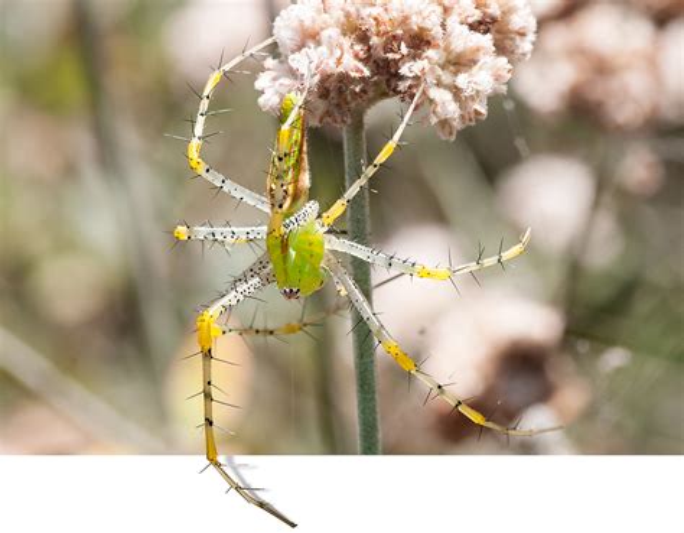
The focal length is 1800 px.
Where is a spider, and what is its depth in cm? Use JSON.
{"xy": [303, 254], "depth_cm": 16.6}
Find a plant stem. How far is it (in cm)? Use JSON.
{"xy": [364, 283], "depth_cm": 17.0}
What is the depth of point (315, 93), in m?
0.162
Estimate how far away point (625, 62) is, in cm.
21.7
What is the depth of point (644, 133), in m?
0.224
